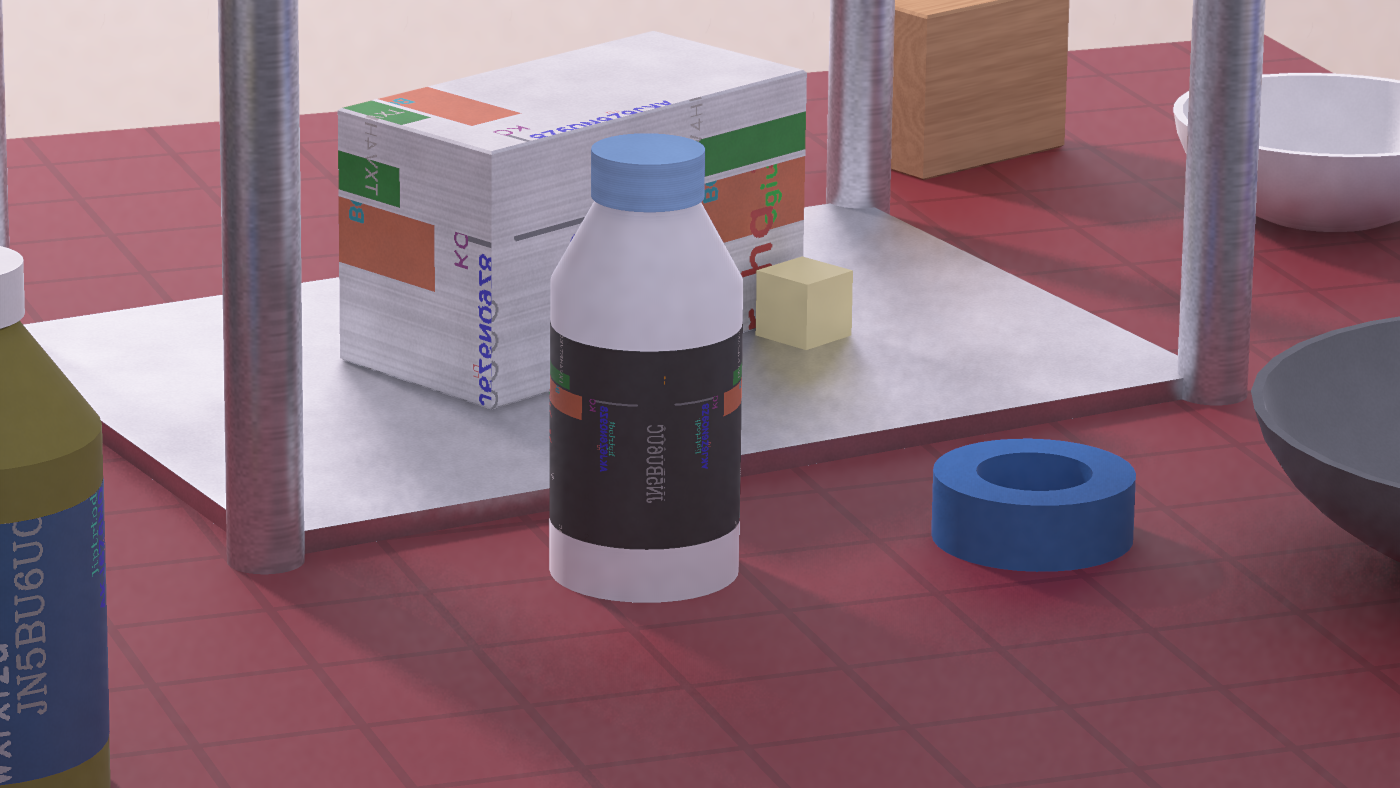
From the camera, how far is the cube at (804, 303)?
Approximately 1.63 meters
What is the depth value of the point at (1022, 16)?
Approximately 1.84 meters
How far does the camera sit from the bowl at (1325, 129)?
Approximately 1.83 meters
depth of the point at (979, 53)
Approximately 1.83 meters
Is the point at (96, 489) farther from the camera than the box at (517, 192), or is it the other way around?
The box at (517, 192)
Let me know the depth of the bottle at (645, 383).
Approximately 1.43 meters
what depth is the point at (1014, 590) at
Approximately 1.46 meters
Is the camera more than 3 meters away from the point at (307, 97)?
Yes
